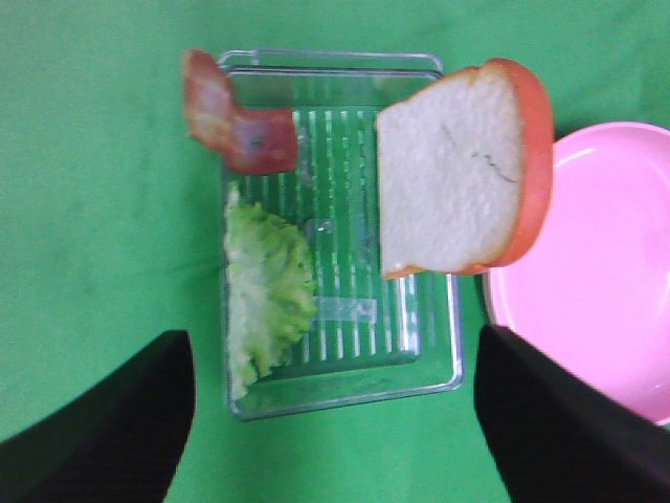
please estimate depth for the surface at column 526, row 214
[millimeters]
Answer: 221
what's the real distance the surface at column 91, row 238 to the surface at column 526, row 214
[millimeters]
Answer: 240
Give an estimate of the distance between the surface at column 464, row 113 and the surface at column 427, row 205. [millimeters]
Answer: 54
